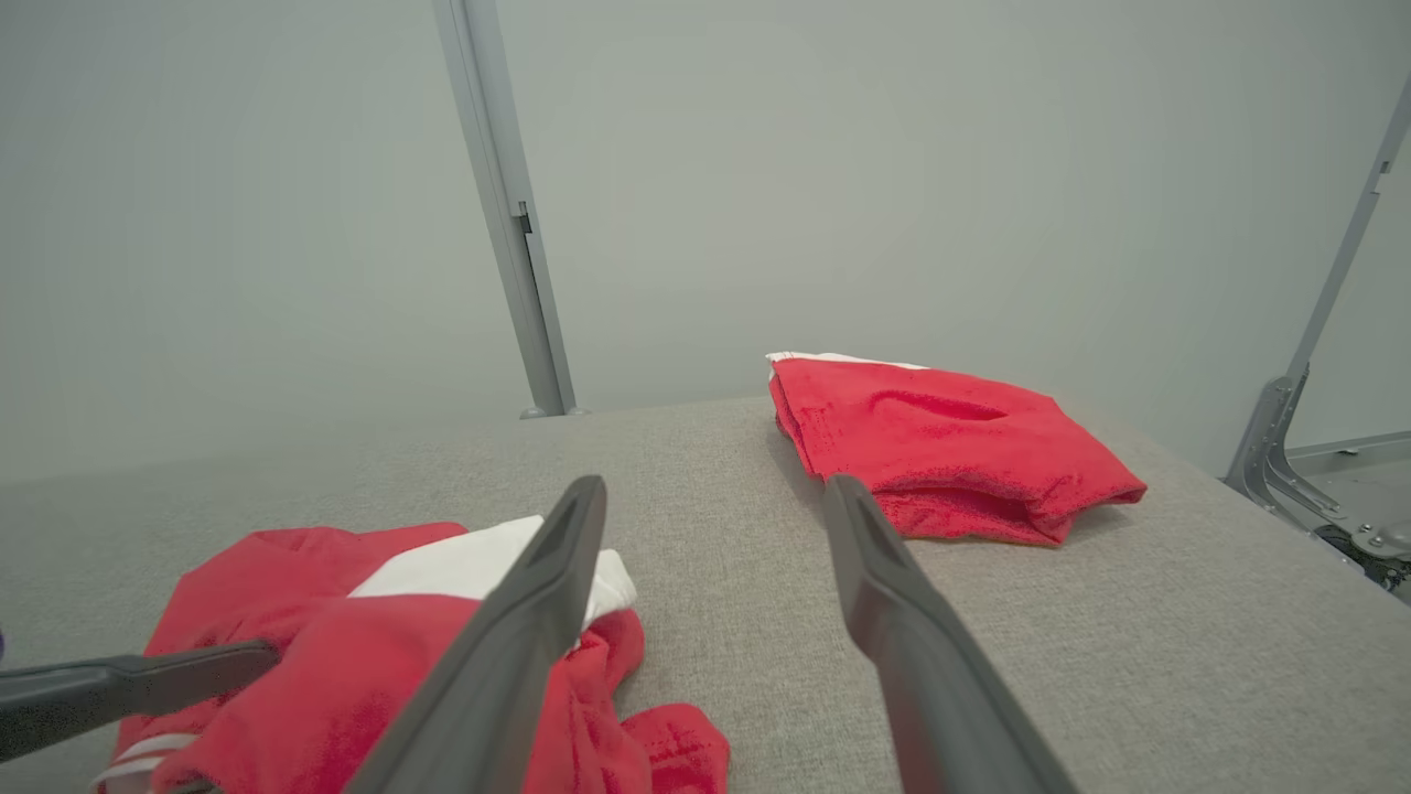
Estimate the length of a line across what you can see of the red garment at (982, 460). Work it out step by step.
True size: about 17.0 cm
Endpoints: (790, 436), (1140, 481)
Size in pixels = sqrt((1140 - 790)^2 + (481 - 436)^2) = 353 px
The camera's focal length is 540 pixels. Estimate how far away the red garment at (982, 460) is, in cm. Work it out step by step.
Depth = focal length * true size / size in pixels = 540 * 17.0 / 353 = 26.0 cm
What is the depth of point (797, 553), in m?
0.26
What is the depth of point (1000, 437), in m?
0.28
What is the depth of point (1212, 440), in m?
0.78
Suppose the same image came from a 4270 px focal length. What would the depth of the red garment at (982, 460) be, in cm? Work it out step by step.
Depth = focal length * true size / size in pixels = 4270 * 17.0 / 353 = 205.6 cm
